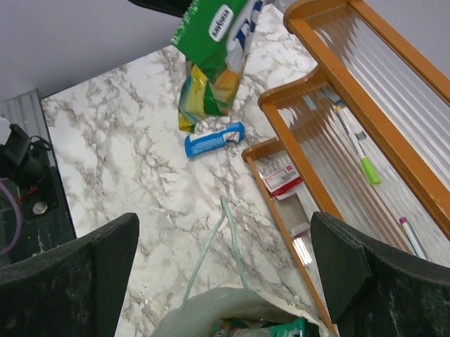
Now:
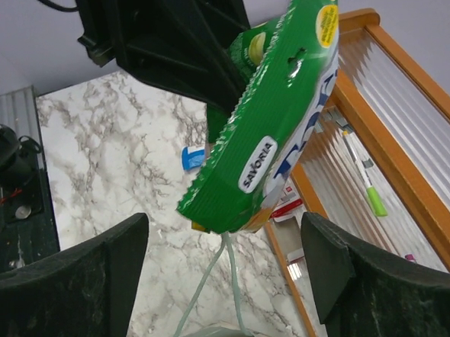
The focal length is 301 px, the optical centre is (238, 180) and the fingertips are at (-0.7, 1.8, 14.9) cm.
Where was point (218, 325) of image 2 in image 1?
[224, 286]
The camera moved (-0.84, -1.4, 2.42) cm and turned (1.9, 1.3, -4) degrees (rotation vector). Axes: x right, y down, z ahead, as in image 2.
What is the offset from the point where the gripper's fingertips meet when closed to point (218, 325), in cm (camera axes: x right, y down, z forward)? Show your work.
In image 1: (224, 286)
Lens distortion: small
With the camera's turn undone = (224, 286) rotated by (-1.9, -1.3, 4) degrees = (209, 296)
Parallax in y = 296 - 325 = -29 px
Pixels from centre = 296 - 180 = 116 px
Depth = (focal length × move down - pixels from centre × move ahead) / parallax = (301 × (-1.4) - 116 × 2.42) / (-29) = (-421.4 - 280.72) / (-29) = -702.12 / (-29) = 24.2 cm
Right of the camera = (x - centre x) × depth / focal length = (218 - 238) × 24.2 / 301 = -1.6 cm
Down from the camera = (y - centre y) × depth / focal length = (325 - 180) × 24.2 / 301 = 11.7 cm
Offset = (right, down, depth) - fingertips = (-1.6, 11.7, 24.2) - (-0.7, 1.8, 14.9) = (-0.9, 9.9, 9.3) cm
If I closed now, would that point be between the fingertips? no
